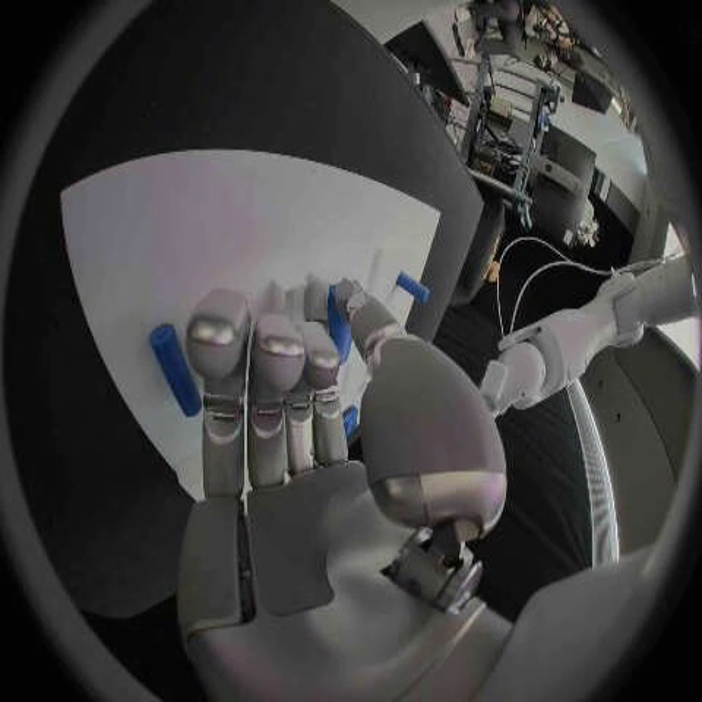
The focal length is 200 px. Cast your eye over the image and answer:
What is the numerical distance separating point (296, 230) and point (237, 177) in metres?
0.046

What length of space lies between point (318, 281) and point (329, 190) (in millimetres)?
54

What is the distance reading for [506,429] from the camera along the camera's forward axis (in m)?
1.081

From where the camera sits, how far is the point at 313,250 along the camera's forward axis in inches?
5.23

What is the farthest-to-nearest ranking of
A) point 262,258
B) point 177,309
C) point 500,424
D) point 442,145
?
point 500,424, point 442,145, point 262,258, point 177,309

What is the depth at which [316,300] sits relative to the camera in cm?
15.6

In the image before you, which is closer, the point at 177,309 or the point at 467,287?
the point at 177,309

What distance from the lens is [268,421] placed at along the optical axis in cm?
8.6

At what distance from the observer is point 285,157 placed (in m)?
0.087

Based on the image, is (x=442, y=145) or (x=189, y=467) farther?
(x=442, y=145)

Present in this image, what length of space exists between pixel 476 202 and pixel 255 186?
0.542 meters

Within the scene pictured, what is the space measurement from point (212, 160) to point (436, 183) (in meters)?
0.264

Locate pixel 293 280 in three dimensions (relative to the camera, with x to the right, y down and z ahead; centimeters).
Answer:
(-3.7, -3.9, 13.2)

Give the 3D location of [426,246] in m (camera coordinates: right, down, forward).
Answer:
(0.123, -0.125, 0.265)

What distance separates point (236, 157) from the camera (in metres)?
0.070

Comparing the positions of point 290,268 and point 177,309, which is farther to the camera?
point 290,268

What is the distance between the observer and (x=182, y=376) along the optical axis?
0.084 metres

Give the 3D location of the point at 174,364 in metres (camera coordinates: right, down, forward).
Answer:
(-0.089, 0.006, 0.078)

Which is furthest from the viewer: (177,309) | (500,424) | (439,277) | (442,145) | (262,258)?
(500,424)

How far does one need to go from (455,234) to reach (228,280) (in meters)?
0.441

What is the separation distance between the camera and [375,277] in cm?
20.0

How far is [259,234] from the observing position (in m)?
0.100
